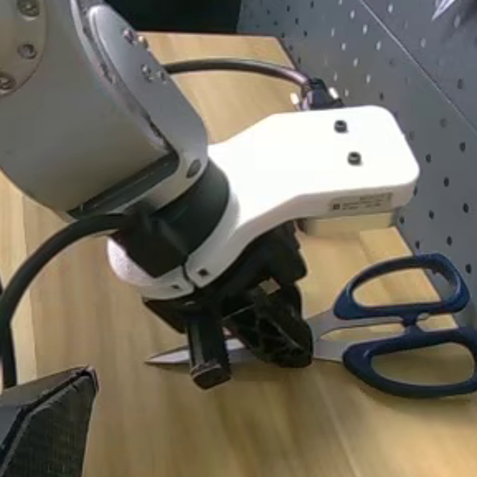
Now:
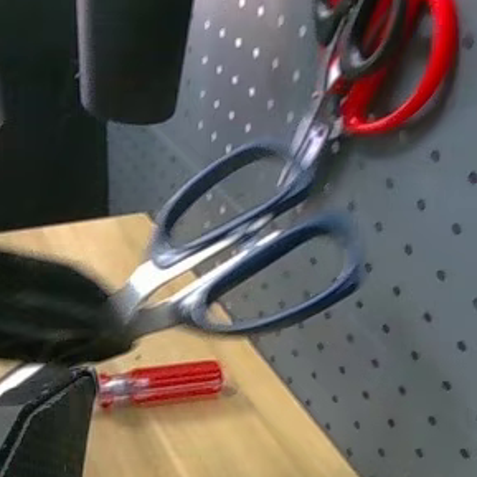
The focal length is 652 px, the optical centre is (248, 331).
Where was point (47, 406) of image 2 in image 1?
on the gripper
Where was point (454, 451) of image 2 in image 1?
out of view
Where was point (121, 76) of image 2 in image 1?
out of view
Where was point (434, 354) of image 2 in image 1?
out of view
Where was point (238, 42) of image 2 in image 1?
out of view
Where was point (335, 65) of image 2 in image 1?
out of view
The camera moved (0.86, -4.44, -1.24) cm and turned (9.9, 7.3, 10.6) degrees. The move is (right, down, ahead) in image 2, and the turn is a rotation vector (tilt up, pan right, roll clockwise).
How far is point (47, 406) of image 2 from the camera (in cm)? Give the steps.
In image 1: it moves with the camera, so can't triangulate
Estimated depth ≈ 8.3 cm
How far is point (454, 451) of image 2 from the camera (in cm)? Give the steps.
In image 1: out of view, so can't triangulate
Estimated depth ≈ 31.8 cm
